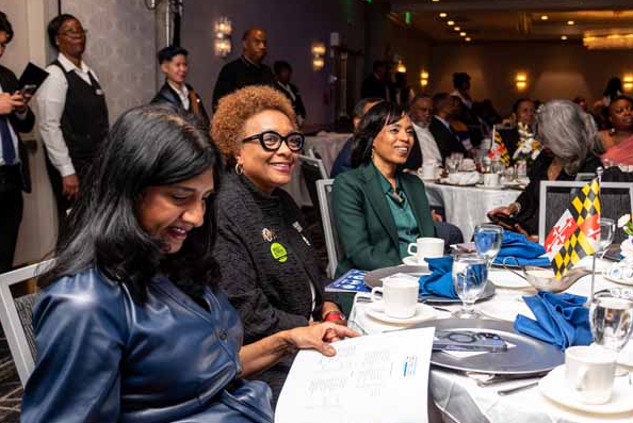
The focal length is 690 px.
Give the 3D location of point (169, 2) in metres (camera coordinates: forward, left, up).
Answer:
(6.65, 1.40, 2.00)

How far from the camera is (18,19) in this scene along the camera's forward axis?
4833 mm

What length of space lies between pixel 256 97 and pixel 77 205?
40.0 inches

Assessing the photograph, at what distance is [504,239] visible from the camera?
2345 mm

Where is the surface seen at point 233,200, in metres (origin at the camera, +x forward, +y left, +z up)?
(1.99, 0.24, 0.03)

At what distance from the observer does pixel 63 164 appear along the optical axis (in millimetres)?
4688

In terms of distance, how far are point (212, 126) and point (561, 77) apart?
21.4 m

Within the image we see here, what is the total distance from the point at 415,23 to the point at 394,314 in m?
16.8

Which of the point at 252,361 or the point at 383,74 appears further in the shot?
the point at 383,74

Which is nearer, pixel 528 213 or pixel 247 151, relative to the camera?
pixel 247 151

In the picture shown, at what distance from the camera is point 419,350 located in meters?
1.37

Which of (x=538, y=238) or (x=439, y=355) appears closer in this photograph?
(x=439, y=355)

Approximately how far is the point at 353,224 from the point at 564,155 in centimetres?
149

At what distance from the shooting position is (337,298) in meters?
2.27

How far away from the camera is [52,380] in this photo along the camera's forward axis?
1046mm

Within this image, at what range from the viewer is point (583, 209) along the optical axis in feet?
5.98

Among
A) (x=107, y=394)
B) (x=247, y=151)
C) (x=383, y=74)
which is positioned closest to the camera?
(x=107, y=394)

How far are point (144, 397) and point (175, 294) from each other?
0.19 metres

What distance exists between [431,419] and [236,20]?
775 centimetres

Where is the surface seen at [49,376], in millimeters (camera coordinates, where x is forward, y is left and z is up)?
(1047, 405, -250)

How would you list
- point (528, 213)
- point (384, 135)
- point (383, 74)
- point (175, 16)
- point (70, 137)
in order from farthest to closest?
point (383, 74), point (175, 16), point (70, 137), point (528, 213), point (384, 135)

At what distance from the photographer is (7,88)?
13.2 feet

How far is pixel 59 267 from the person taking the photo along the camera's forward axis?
112cm
